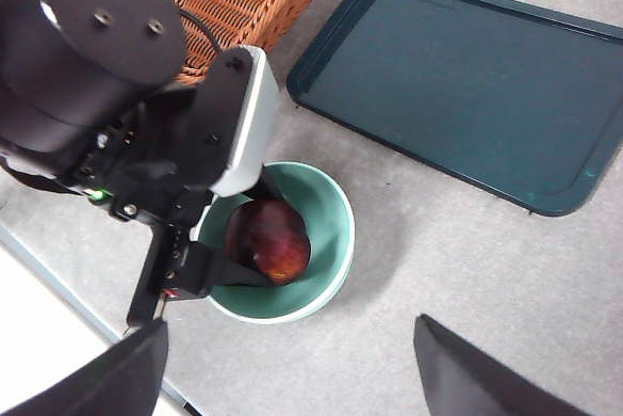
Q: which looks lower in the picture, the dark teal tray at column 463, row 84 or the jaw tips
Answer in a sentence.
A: In the picture, the jaw tips appear lower than the dark teal tray at column 463, row 84.
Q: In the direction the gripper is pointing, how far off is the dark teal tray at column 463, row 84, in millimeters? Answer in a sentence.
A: To be level with the dark teal tray at column 463, row 84, the gripper must still advance 301 mm.
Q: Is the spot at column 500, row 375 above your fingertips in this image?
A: No.
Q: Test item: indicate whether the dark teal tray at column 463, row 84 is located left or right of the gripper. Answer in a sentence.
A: To grasp the dark teal tray at column 463, row 84, the jaws have to slide right.
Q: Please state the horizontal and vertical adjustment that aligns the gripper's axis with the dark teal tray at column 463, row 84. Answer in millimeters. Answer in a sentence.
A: The in-plane displacement from the gripper axis to the dark teal tray at column 463, row 84 amounts to 141 mm to the right and 30 mm up.
